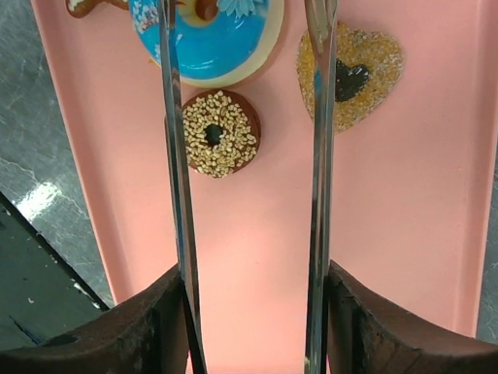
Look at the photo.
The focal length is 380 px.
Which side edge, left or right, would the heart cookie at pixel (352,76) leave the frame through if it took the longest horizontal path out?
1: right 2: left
2
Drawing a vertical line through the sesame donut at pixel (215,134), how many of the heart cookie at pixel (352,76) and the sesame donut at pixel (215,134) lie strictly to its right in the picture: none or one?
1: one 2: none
1
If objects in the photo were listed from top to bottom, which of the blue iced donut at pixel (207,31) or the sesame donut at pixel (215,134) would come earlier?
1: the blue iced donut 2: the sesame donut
1
